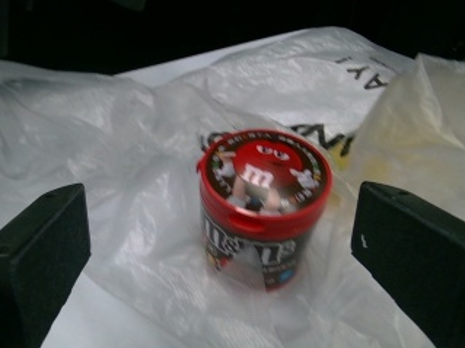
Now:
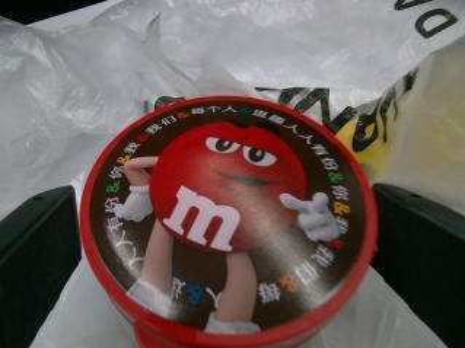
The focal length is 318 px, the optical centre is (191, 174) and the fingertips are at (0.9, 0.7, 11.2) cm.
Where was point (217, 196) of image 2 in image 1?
[263, 168]
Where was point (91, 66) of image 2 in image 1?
[172, 110]
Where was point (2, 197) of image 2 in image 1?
[112, 184]
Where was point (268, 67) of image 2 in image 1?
[285, 116]
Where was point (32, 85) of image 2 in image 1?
[141, 120]
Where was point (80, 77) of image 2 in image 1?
[164, 116]
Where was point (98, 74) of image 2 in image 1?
[174, 115]
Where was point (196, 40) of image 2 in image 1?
[237, 97]
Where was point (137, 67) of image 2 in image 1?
[197, 112]
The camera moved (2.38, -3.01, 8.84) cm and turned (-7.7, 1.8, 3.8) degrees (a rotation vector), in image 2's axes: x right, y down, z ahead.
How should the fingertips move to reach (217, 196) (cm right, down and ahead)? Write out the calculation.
Match in image 1: (263, 168)
Lens distortion: small
Corrected for the turn = (263, 168) rotated by (7.7, -1.8, -3.8) degrees = (251, 121)
Parallax in y = 121 - 196 = -75 px
Pixels from centre = 121 - 174 = -53 px
Depth = (focal length × move down - pixels from centre × move ahead) / parallax = (318 × (-3.01) - (-53) × 8.84) / (-75) = (-957.18 - (-468.52)) / (-75) = -488.66 / (-75) = 6.5 cm
Right of the camera = (x - centre x) × depth / focal length = (217 - 191) × 6.5 / 318 = 0.5 cm
Down from the camera = (y - centre y) × depth / focal length = (196 - 174) × 6.5 / 318 = 0.4 cm
From the fingertips = (right, down, depth) - fingertips = (0.5, 0.4, 6.5) - (0.9, 0.7, 11.2) = (-0.4, -0.3, -4.7) cm
Between the fingers? maybe
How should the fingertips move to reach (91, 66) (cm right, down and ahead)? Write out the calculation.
Match in image 1: (172, 110)
Lens distortion: small
Corrected for the turn = (172, 110) rotated by (7.7, -1.8, -3.8) degrees = (155, 66)
Parallax in x = 155 - 91 = 64 px
Pixels from centre = 155 - 191 = -36 px
Depth = (focal length × move right - pixels from centre × move ahead) / parallax = (318 × 2.38 - (-36) × 8.84) / 64 = (756.84 - (-318.24)) / 64 = 1075.08 / 64 = 16.8 cm
Right of the camera = (x - centre x) × depth / focal length = (91 - 191) × 16.8 / 318 = -5.3 cm
Down from the camera = (y - centre y) × depth / focal length = (66 - 174) × 16.8 / 318 = -5.7 cm
From the fingertips = (right, down, depth) - fingertips = (-5.3, -5.7, 16.8) - (0.9, 0.7, 11.2) = (-6.2, -6.4, 5.6) cm
Between the fingers? no
